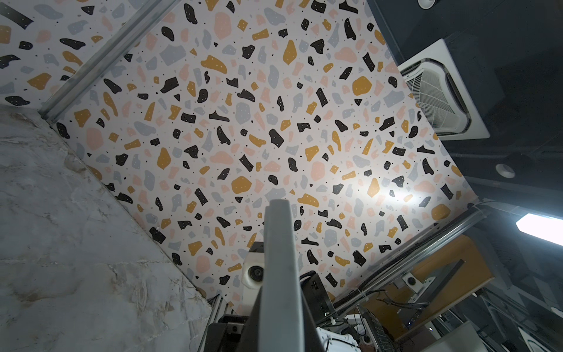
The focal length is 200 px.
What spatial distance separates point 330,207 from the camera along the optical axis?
0.697 metres

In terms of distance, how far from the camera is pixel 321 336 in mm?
63

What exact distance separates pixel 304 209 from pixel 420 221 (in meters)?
0.420

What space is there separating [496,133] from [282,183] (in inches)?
93.41

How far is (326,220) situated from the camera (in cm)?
70.2

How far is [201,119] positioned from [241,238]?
39.1cm

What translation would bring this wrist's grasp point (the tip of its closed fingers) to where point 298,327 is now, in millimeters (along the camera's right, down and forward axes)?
(7, -11, -34)

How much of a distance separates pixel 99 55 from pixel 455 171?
115.4 centimetres

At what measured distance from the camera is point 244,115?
0.629m

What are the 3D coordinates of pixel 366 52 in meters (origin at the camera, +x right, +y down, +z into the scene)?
(0.282, -0.397, 0.628)

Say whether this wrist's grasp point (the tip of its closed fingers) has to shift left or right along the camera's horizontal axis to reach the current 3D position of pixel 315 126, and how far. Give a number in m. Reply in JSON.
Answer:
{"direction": "right", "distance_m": 0.125}

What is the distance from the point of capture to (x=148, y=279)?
0.512 meters

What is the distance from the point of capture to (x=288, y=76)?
62.0 centimetres

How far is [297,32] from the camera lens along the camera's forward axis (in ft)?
1.955

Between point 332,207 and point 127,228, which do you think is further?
point 332,207

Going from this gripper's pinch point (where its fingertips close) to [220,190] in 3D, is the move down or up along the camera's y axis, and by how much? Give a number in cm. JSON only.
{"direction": "up", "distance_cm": 3.4}

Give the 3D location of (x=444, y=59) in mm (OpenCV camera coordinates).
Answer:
(1461, -1037, 1728)

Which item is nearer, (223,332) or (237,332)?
(237,332)

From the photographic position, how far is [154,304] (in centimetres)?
48.8

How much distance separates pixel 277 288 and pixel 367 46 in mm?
767

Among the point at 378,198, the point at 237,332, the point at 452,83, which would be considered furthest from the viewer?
the point at 452,83

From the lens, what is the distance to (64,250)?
15.54 inches

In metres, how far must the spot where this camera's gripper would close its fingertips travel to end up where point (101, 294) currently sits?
0.502

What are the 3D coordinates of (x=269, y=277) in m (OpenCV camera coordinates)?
(-0.003, 0.031, 0.072)

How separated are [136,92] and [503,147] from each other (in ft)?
9.384

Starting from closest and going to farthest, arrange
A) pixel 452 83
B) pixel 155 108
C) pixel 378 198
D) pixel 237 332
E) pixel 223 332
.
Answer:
1. pixel 237 332
2. pixel 223 332
3. pixel 155 108
4. pixel 378 198
5. pixel 452 83

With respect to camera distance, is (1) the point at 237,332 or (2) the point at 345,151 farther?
(2) the point at 345,151
